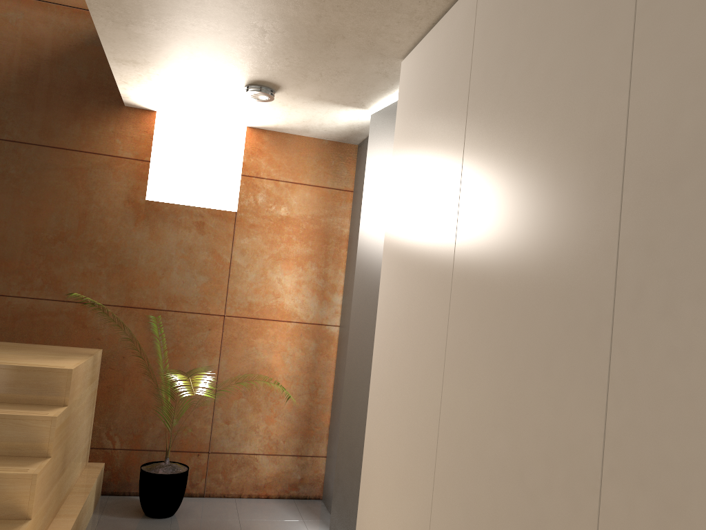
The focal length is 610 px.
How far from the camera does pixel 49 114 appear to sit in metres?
3.92

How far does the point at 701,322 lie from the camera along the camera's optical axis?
3.28 feet

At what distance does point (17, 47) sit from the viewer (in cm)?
389

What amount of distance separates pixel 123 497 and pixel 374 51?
10.3 feet

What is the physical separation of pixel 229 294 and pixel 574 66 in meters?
3.12

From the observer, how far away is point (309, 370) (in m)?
4.28

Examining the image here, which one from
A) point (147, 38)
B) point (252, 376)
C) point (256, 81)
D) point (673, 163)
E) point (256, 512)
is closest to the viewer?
point (673, 163)

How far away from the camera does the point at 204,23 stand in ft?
8.74

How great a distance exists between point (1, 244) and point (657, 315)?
3876 millimetres

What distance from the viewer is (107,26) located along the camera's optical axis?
9.19 ft

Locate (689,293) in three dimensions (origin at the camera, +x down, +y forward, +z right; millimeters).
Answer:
(48, 1033, 569)

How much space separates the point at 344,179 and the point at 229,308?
1.22 m

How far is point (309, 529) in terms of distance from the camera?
12.1ft

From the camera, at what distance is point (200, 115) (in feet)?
13.4

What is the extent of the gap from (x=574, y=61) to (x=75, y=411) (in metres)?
2.92

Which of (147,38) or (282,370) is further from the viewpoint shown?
(282,370)

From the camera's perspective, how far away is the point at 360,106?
357 cm

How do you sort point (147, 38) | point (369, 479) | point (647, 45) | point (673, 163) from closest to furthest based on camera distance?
point (673, 163)
point (647, 45)
point (369, 479)
point (147, 38)

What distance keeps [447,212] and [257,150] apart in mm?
2448

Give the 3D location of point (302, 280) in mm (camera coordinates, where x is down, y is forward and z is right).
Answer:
(109, 4296, -356)

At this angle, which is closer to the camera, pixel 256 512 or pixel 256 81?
pixel 256 81

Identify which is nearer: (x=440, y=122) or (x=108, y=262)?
(x=440, y=122)

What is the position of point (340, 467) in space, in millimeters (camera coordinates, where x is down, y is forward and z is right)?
(1130, 3415, -67)
